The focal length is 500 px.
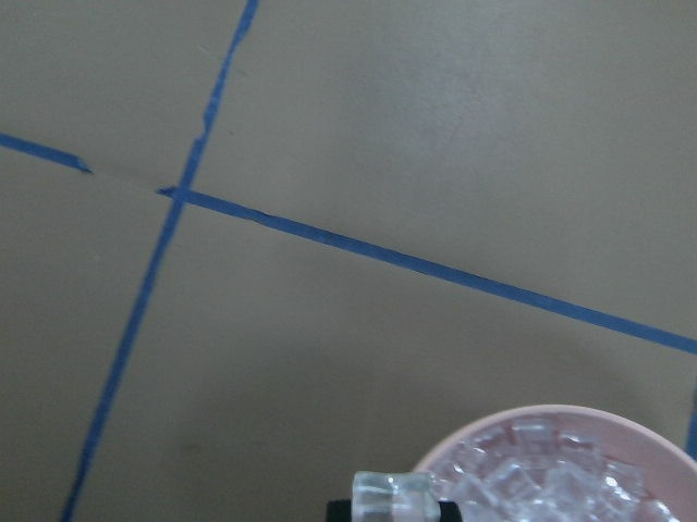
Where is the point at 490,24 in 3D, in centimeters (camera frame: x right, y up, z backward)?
(11.3, 19.0, -40.5)

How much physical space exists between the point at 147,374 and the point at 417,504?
0.278 meters

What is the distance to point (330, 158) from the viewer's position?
0.389 m

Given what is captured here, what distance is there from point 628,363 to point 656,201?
0.407 feet

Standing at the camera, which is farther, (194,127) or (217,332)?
(194,127)

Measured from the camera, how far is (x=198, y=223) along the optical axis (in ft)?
1.256

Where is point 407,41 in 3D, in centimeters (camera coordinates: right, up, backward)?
(4.7, 17.5, -40.4)

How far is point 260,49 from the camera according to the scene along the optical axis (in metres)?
0.405

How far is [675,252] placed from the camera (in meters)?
0.373

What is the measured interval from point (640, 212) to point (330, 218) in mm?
233

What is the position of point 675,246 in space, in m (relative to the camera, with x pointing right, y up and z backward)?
(0.242, 0.010, -0.373)

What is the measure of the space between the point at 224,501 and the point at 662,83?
0.456 meters

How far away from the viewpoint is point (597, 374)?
1.179 ft

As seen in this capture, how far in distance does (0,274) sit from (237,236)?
0.182 meters

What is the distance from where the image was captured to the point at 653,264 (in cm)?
37.1

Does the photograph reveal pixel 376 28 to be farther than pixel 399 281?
Yes

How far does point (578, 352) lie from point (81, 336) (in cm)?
36.3

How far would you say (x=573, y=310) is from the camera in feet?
1.204

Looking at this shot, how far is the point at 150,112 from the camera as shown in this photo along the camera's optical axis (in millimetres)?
398

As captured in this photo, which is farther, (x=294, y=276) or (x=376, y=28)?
(x=376, y=28)

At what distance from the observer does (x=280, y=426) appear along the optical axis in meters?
0.358
